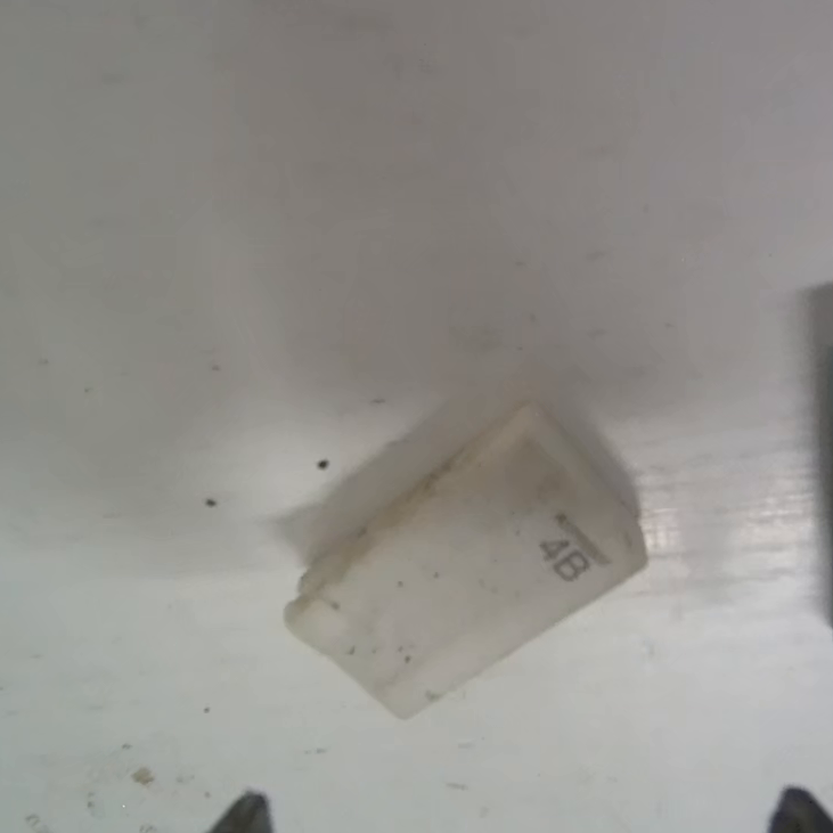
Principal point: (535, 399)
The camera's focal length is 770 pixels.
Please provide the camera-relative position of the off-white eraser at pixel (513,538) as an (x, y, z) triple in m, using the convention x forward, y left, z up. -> (0.098, 0.002, -0.017)
